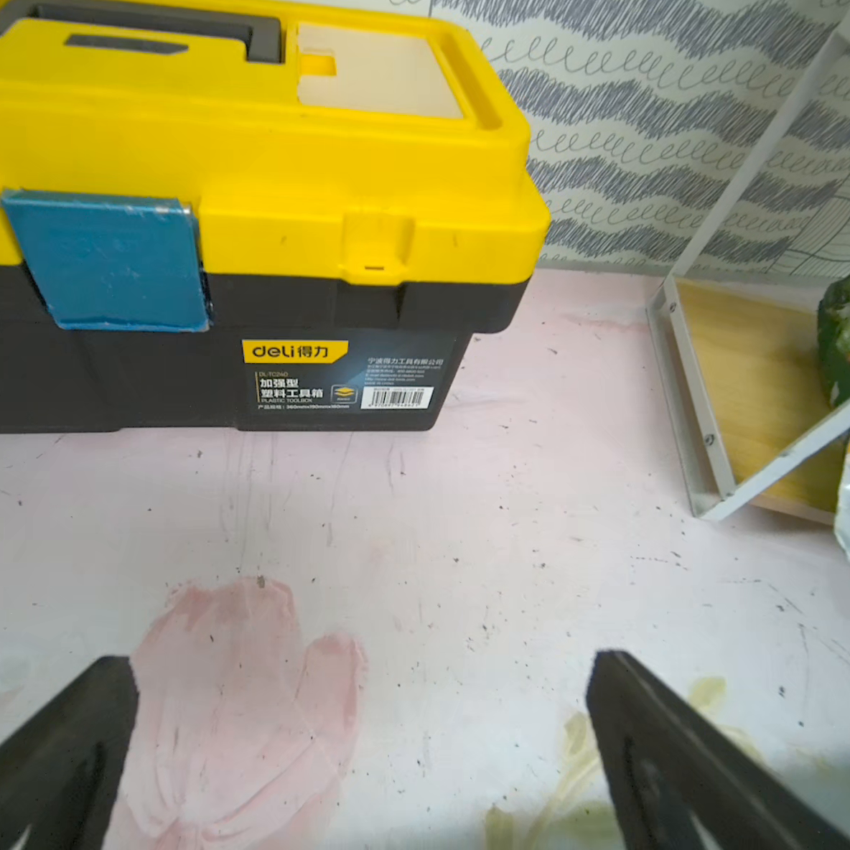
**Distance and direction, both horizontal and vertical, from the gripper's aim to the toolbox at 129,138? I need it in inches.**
3.2 in left and 3.6 in up

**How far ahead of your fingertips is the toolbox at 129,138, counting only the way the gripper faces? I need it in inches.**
around 5.1 in

